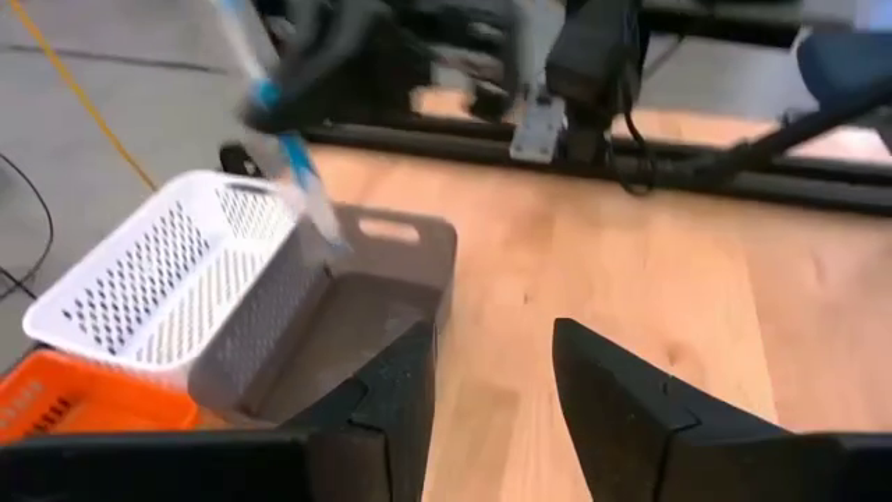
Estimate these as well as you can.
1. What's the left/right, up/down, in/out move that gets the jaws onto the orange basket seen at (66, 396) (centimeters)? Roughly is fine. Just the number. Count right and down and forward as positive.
(-31, 17, 19)
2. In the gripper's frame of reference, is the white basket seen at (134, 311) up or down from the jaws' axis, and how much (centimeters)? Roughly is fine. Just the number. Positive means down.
13
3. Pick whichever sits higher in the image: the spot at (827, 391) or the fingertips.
the fingertips
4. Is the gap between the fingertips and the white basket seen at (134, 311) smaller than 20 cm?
no
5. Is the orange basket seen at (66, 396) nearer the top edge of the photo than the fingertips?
no
